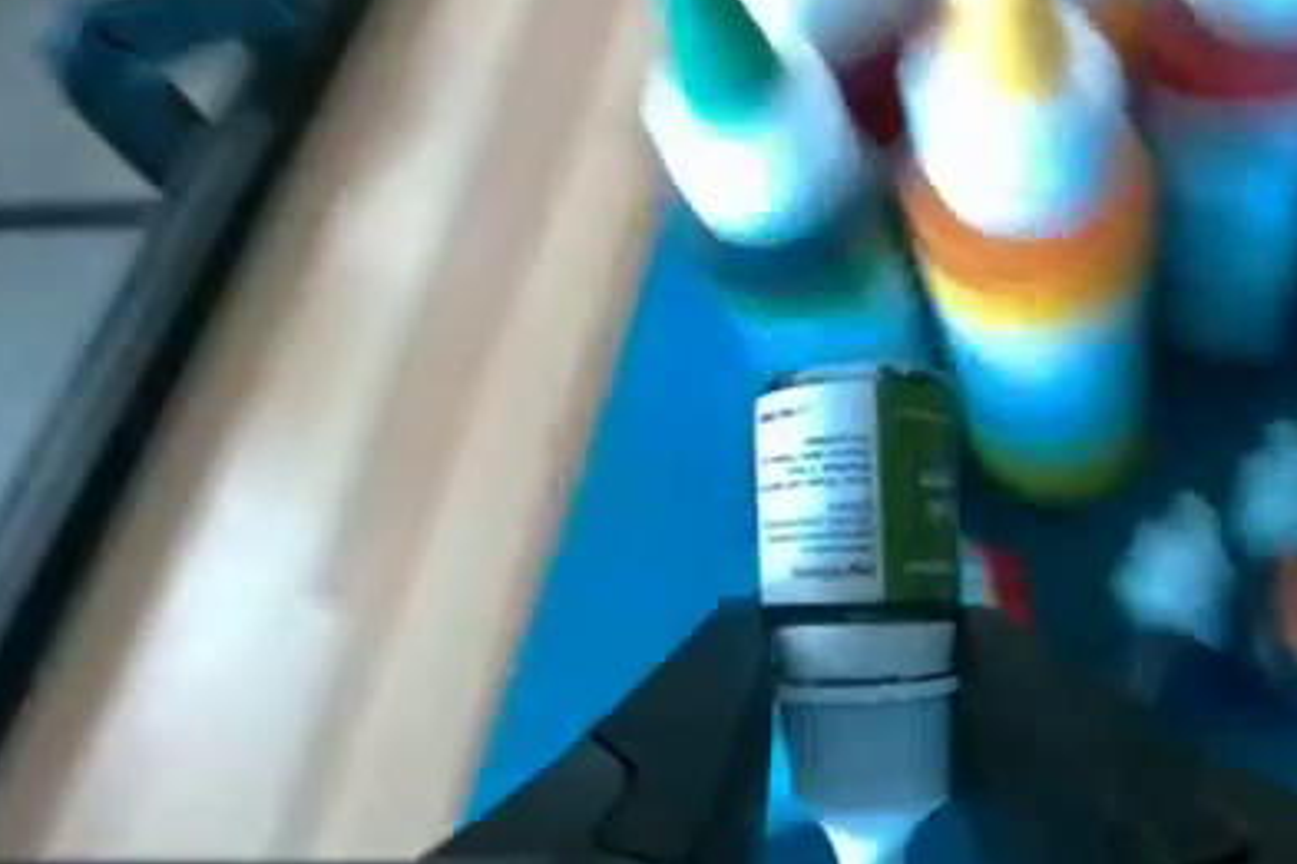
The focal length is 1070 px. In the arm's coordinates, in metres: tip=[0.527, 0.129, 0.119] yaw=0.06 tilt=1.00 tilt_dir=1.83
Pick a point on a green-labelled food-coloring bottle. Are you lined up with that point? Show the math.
Green-labelled food-coloring bottle: pixel (858, 498)
Going straight down, the gripper lands at: (877, 659)
Error right in the image ≈ 0.003 m
Error up in the image ≈ 0.006 m
Image right, in the arm's axes = (cos(yaw), sin(yaw)) = (cos(0.06), sin(0.06)) = (0.998, 0.060)
Image up, in the arm's axes = (-sin(yaw), cos(yaw)) = (-0.060, 0.998)
Move = error right * image right + error up * image up = 0.003 * (0.998, 0.060) + 0.006 * (-0.060, 0.998) = (0.003, 0.006) m
New position = tip + move = (0.527, 0.129) + (0.003, 0.006) = (0.530, 0.135) m
Length of the move = sqrt(0.003^2 + 0.006^2) = 0.007 m
Lined up (within 0.02 m)? 0.007 < 0.02, so yes
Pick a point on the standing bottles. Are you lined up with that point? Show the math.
Standing bottles: pixel (1040, 233)
Going straight down, the gripper lands at: (877, 659)
Error right in the image ≈ 0.025 m
Error up in the image ≈ 0.065 m
Image right, in the arm's axes = (cos(yaw), sin(yaw)) = (cos(0.06), sin(0.06)) = (0.998, 0.060)
Image up, in the arm's axes = (-sin(yaw), cos(yaw)) = (-0.060, 0.998)
Move = error right * image right + error up * image up = 0.025 * (0.998, 0.060) + 0.065 * (-0.060, 0.998) = (0.021, 0.066) m
New position = tip + move = (0.527, 0.129) + (0.021, 0.066) = (0.548, 0.195) m
Length of the move = sqrt(0.021^2 + 0.066^2) = 0.069 m
Lined up (within 0.02 m)? 0.069 >= 0.02, so no
